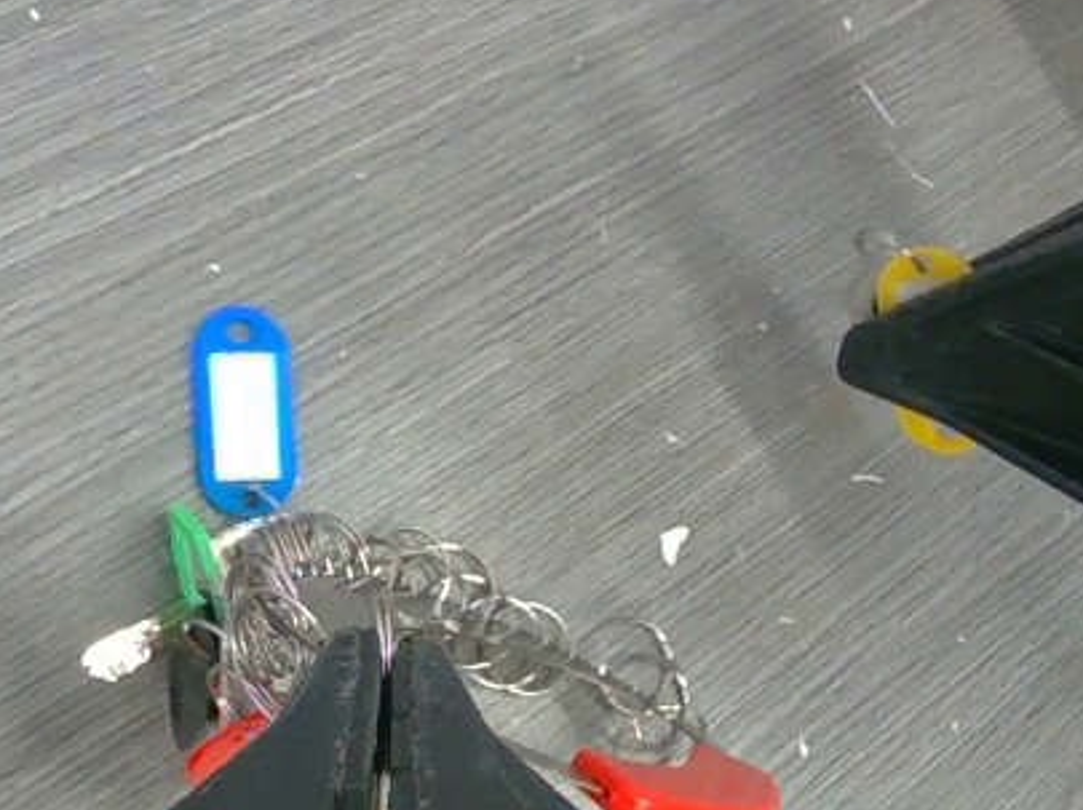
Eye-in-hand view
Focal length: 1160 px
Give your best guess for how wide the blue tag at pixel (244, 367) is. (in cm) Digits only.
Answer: 2.2
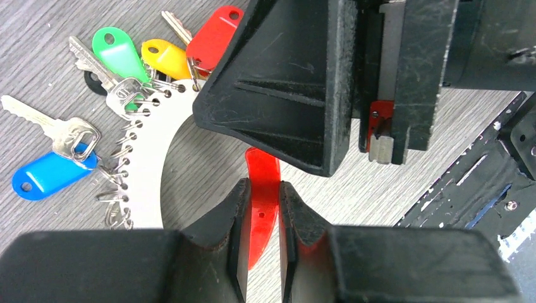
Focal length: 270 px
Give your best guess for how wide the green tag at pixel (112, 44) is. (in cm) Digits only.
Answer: 2.0
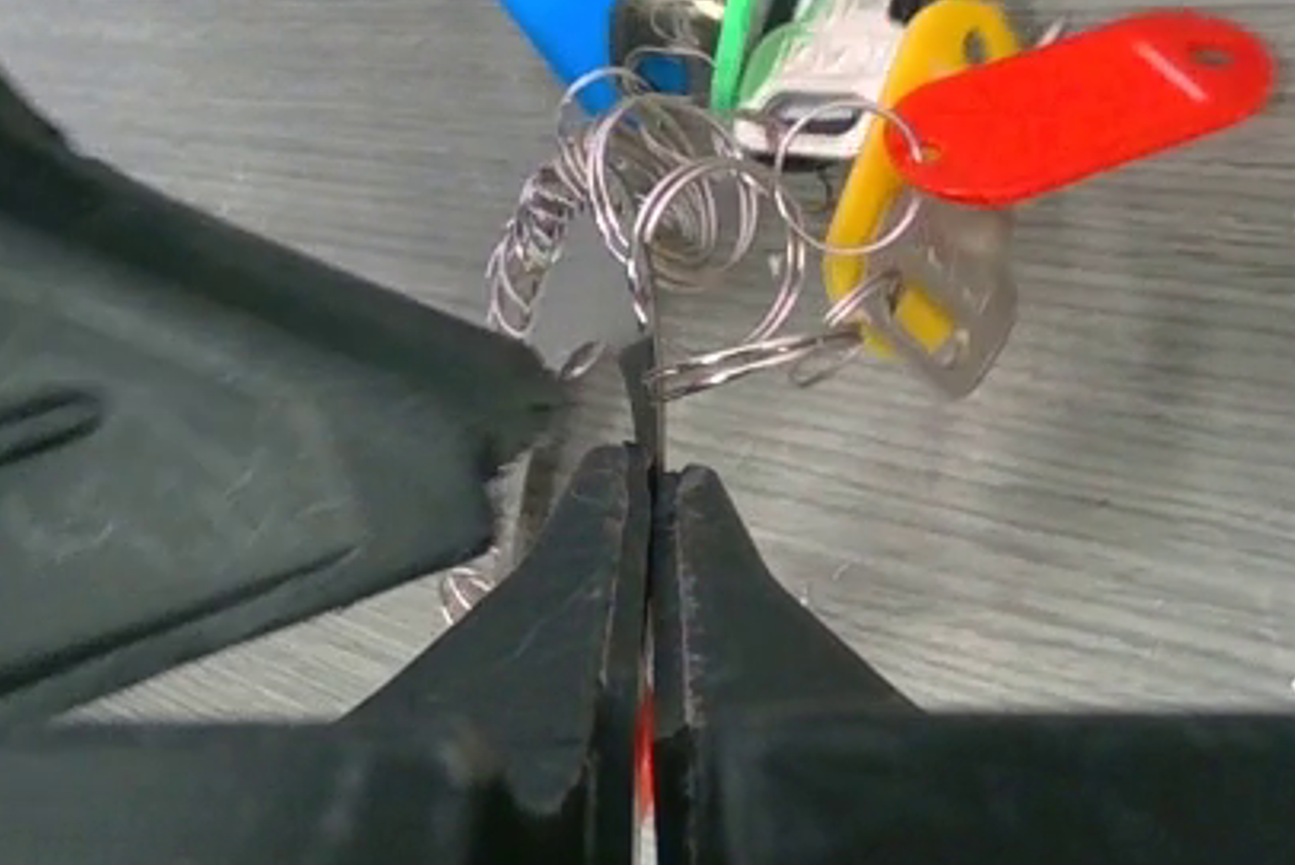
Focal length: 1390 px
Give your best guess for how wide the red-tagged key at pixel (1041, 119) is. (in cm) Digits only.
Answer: 1.6
